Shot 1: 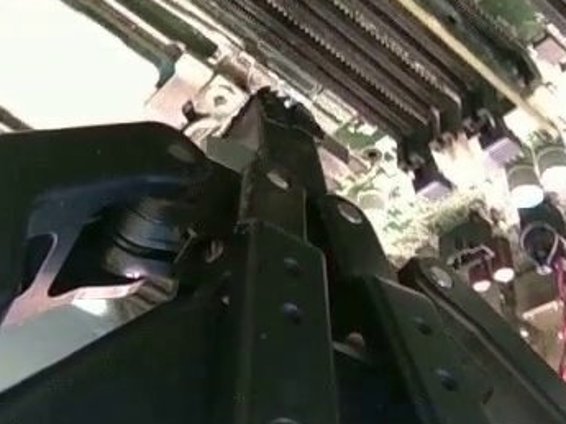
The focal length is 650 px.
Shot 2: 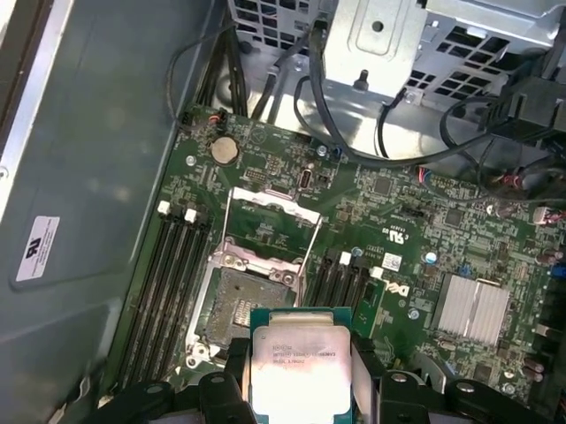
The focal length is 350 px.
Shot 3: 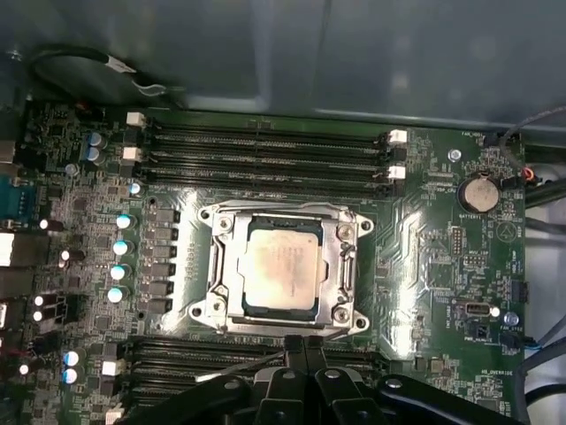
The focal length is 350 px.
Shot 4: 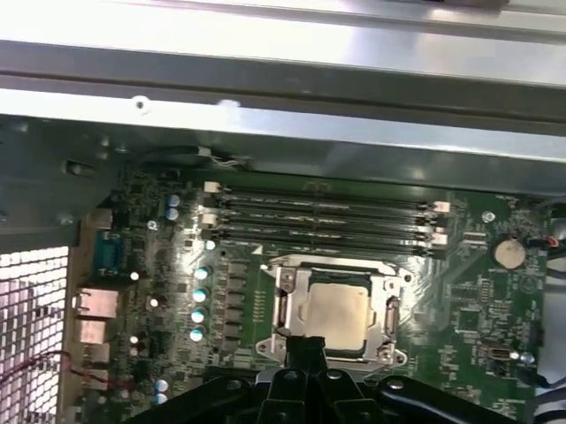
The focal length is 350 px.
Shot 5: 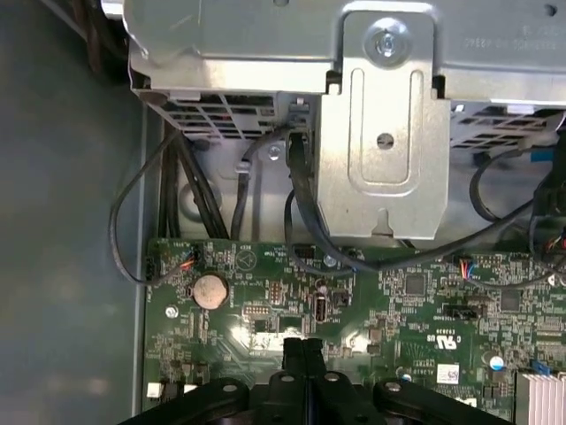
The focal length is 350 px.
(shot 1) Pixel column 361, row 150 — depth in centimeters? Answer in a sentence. The camera is 18.1 cm from pixel column 361, row 150.
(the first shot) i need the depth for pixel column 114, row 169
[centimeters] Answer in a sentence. The depth is 9.7 cm.
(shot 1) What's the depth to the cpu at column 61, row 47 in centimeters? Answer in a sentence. The camera is 15.5 cm from the cpu at column 61, row 47.
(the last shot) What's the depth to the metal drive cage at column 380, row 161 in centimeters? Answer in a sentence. That's 12.9 cm.
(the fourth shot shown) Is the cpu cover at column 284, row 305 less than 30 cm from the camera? yes
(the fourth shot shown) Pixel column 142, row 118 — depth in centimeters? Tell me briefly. Estimated at 9.0 cm.
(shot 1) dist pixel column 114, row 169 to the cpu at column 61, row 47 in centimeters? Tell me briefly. Approximately 7.3 cm.
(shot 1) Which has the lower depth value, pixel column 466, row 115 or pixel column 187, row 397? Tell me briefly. Should be pixel column 187, row 397.
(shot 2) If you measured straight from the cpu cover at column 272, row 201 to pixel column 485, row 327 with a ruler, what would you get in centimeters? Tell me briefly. ~17.9 cm
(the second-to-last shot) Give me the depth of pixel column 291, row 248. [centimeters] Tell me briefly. Approximately 23.7 cm.
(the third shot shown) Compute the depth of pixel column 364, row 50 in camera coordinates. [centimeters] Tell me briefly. Around 14.3 cm.
